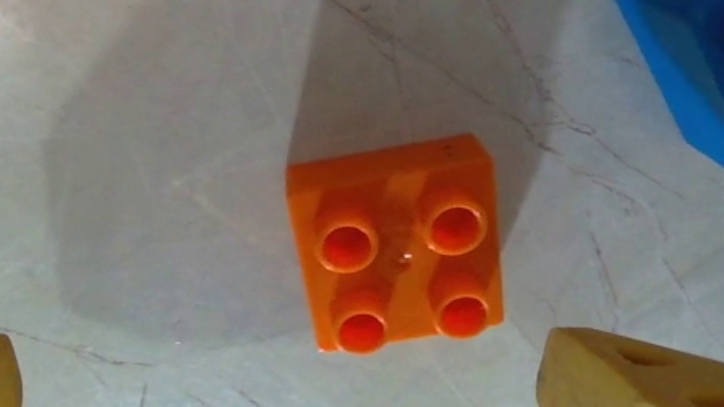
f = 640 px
> what's the side-to-side gap from the fingers to the orange brick at x=396, y=226
No need to be exact. Answer in a sentence.
The side-to-side move that centers the gripper on the orange brick at x=396, y=226 is 18 mm to the right.
> What lateral offset do the fingertips have to make up to be aligned with the blue lego at x=705, y=7? No need to be exact. Answer in a sentence.
The left/right displacement of the blue lego at x=705, y=7 relative to the tool tip is 52 mm to the right.
> What's the gripper-frame vertical offset between the gripper's line and the blue lego at x=705, y=7? No need to be exact. Answer in a sentence.
From the hand camera's perspective, the blue lego at x=705, y=7 is offset from the gripper centerline by 52 mm up.
> vertical offset of the orange brick at x=396, y=226 from the tool axis in the gripper's own frame? No need to be exact. Answer in a sentence.
In gripper coordinates, the vertical delta from the gripper's pointing axis to the orange brick at x=396, y=226 is 16 mm up.
